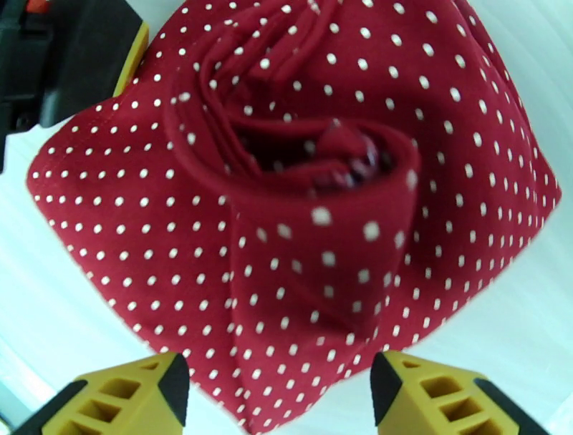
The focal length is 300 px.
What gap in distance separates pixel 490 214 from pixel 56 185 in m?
0.21

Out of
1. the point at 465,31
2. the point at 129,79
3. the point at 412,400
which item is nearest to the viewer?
the point at 412,400

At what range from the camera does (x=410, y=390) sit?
62mm

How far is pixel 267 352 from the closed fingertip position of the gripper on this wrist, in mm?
44

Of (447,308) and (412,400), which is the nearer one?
(412,400)

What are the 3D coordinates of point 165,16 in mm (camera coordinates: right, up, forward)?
(-63, 110, 123)

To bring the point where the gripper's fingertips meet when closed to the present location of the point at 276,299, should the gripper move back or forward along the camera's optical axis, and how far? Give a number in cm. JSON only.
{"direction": "forward", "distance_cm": 3.6}

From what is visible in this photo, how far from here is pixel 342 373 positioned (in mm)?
146

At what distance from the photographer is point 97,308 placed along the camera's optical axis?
16.9 cm

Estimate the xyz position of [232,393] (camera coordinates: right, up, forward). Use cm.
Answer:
(-2.7, -9.2, 14.0)

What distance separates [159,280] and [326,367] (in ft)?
0.30

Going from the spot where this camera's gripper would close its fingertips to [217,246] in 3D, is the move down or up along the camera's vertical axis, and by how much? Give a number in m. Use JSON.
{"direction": "up", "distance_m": 0.037}

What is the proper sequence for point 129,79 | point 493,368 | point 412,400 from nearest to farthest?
point 412,400 < point 129,79 < point 493,368

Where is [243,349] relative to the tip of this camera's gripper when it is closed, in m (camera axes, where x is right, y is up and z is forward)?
(-0.021, -0.012, 0.043)

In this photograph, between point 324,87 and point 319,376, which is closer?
point 324,87

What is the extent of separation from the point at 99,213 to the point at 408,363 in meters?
0.14

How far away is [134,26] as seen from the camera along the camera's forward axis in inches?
3.56

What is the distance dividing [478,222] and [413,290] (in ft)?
0.15

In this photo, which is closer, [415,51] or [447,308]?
[415,51]

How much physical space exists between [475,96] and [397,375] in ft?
0.36

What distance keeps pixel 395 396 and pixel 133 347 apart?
0.18 meters

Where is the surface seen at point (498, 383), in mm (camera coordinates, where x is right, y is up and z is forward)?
(191, -143, 178)

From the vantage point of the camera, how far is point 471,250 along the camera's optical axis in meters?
0.12

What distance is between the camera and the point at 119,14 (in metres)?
0.08

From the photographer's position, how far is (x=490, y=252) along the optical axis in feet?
0.38

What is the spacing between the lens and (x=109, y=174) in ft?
0.42

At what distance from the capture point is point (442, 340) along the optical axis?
164 mm
